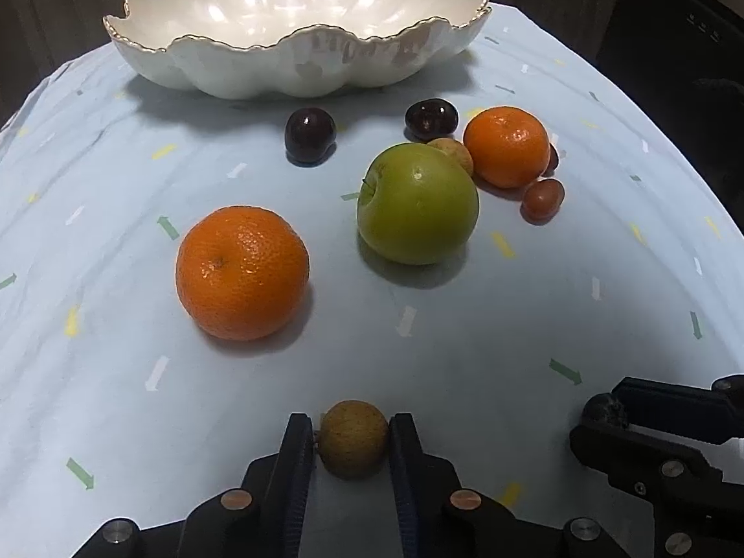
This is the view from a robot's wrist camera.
Q1. To make the dark blueberry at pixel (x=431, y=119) as far from the camera as the green apple, which way would the dark blueberry need to move, away from the camera or toward the camera?
A1. Toward the camera.

Q2. Starting from the middle of the photo, should the arm slide left or right to touch the light blue cloth at pixel (x=64, y=365)?
A2. Left.

Q3. Which way should the light blue cloth at pixel (x=64, y=365) slide to reach the farther side edge of the photo, right or left?
A3. Right.

